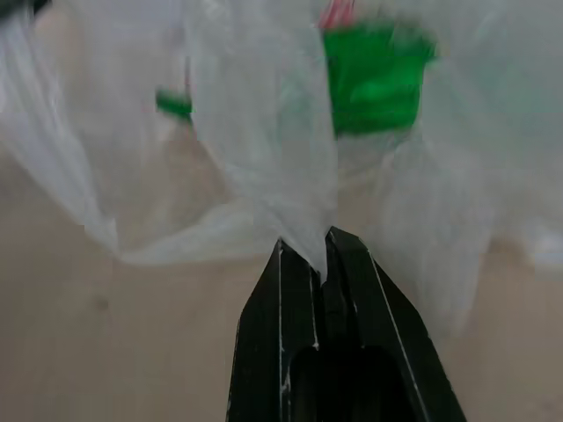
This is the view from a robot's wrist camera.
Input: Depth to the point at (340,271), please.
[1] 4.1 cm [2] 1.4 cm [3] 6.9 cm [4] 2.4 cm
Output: [3] 6.9 cm
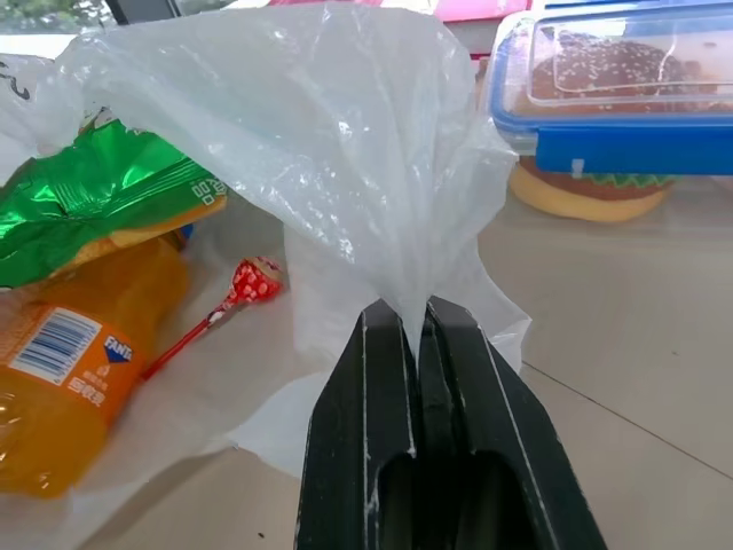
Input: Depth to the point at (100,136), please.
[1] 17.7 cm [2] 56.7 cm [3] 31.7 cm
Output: [1] 17.7 cm
